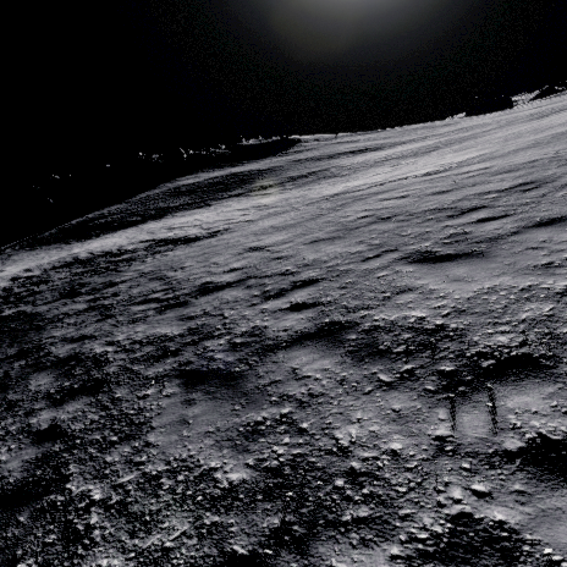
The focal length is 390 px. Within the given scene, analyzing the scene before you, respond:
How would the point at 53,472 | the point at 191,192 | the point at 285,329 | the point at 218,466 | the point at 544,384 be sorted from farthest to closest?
the point at 191,192, the point at 285,329, the point at 53,472, the point at 218,466, the point at 544,384

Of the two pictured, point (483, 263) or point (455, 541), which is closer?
point (455, 541)

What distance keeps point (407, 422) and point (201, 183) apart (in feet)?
164

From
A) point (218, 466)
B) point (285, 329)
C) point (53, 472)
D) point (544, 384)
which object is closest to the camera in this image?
point (544, 384)

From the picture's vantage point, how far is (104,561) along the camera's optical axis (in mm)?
3149

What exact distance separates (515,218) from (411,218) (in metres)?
2.58

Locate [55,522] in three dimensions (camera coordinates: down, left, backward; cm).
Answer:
(233, 224, -372)

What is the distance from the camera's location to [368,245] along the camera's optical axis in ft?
28.1

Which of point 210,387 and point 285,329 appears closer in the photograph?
point 210,387

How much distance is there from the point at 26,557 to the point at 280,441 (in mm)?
2513

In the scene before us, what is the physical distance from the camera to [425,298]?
5396 mm

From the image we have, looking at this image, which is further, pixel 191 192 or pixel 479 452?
pixel 191 192

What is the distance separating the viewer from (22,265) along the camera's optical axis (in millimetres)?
27747

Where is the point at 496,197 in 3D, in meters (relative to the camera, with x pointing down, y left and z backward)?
(-1.93, -4.66, -9.10)

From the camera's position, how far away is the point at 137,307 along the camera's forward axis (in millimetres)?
9975

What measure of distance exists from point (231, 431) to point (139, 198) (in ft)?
168

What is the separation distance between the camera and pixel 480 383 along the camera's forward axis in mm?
3664

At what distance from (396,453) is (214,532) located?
154cm

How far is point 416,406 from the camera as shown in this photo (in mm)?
3652

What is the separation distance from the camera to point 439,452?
3130 mm

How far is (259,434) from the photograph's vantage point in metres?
3.97

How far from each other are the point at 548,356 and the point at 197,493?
3.31 meters

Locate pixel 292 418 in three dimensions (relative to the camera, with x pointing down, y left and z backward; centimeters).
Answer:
(135, -7, -403)
